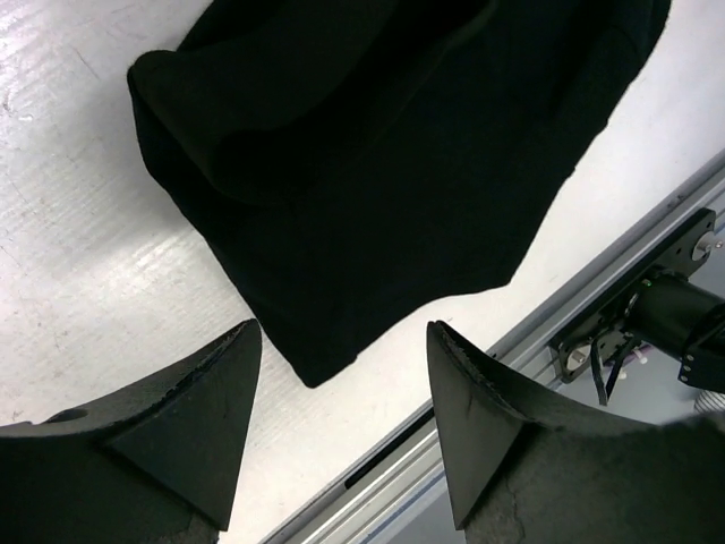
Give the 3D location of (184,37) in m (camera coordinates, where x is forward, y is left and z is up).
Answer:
(0.154, 0.062, 0.084)

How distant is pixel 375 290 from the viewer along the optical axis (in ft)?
0.805

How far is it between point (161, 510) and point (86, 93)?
0.138 m

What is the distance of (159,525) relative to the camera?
75 millimetres

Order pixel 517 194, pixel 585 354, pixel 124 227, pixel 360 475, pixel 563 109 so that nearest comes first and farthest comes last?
1. pixel 124 227
2. pixel 563 109
3. pixel 517 194
4. pixel 360 475
5. pixel 585 354

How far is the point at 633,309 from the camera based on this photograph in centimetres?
38.3

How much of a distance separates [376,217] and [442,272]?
6.5 cm

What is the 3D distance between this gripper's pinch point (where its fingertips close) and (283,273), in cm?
7.3

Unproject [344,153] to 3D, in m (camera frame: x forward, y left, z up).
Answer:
(0.195, 0.007, 0.054)

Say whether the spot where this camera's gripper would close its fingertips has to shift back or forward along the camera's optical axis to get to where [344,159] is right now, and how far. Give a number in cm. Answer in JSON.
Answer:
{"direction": "forward", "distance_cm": 4.8}

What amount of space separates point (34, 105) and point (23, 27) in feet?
0.073

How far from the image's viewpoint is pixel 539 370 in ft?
1.283

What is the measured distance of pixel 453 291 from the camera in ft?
0.923

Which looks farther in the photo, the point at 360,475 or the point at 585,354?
the point at 585,354

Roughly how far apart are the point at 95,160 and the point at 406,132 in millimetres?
130

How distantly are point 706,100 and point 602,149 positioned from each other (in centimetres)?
10.9

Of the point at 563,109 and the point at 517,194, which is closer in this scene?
the point at 563,109

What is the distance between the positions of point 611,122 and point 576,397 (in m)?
0.276

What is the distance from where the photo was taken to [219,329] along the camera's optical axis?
21.5 centimetres

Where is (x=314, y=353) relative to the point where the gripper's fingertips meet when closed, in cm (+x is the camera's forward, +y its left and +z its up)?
(9.3, 2.0, -2.4)

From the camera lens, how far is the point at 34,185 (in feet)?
0.502

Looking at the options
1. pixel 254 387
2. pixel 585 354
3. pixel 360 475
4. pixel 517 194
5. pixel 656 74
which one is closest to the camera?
pixel 254 387

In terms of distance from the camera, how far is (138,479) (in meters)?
0.068

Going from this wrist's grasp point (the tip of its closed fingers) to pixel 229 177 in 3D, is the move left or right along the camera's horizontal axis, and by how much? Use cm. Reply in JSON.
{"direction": "left", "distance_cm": 4.4}

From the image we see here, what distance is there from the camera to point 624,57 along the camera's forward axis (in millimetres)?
231

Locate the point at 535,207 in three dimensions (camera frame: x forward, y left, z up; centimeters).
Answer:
(27.5, -10.9, 4.3)

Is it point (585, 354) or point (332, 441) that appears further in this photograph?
point (585, 354)
